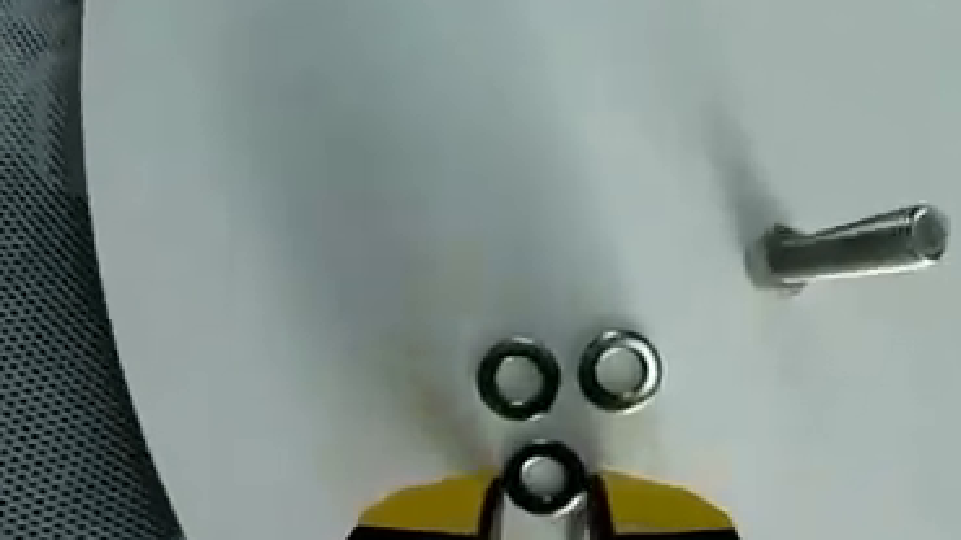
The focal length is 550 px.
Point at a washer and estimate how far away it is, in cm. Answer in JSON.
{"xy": [614, 341], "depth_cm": 12.3}
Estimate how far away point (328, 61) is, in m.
0.13
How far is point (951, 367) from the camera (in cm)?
11.7
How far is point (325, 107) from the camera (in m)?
0.13
